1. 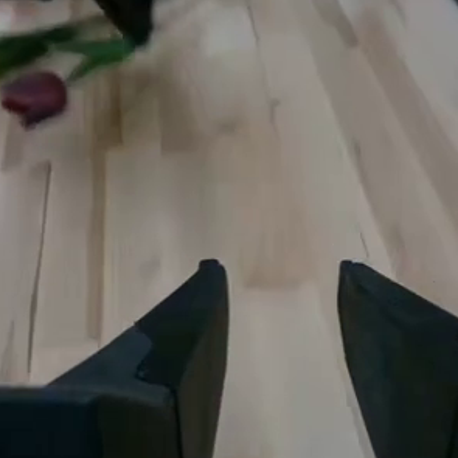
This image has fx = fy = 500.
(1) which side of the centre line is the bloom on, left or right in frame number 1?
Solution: Left
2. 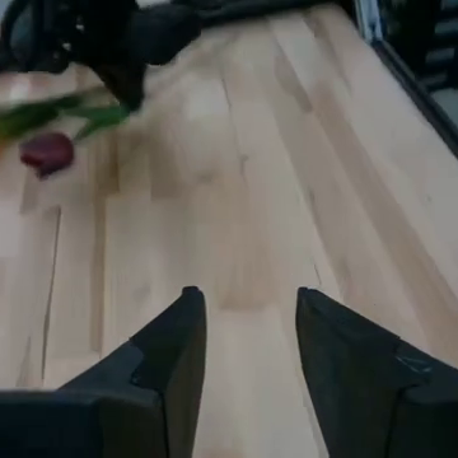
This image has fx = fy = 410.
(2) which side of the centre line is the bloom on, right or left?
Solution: Left
